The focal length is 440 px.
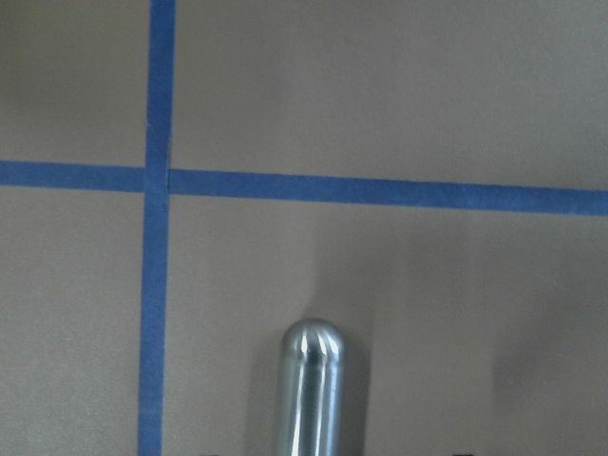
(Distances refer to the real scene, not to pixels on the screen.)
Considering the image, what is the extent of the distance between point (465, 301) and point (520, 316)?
0.02 metres

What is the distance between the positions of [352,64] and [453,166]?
0.05 m

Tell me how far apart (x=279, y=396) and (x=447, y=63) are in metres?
0.14

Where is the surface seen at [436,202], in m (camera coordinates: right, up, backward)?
(0.050, 0.011, -0.168)

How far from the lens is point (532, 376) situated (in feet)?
0.56

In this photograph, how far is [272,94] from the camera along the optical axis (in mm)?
167

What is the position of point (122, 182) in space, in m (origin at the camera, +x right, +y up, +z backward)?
(-0.070, 0.018, -0.171)

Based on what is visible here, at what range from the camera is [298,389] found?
162 millimetres

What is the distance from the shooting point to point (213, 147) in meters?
0.17

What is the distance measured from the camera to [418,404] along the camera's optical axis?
174 mm

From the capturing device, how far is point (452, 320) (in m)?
0.17

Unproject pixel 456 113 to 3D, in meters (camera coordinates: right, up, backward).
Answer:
(0.057, 0.044, -0.165)

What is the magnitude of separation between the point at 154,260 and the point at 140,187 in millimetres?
29

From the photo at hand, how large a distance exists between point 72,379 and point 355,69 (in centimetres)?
16.5

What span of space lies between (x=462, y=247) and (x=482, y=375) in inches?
2.02

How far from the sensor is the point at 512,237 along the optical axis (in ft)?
0.55

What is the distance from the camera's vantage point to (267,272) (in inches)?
6.77

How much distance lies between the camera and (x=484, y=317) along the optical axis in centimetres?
17.1
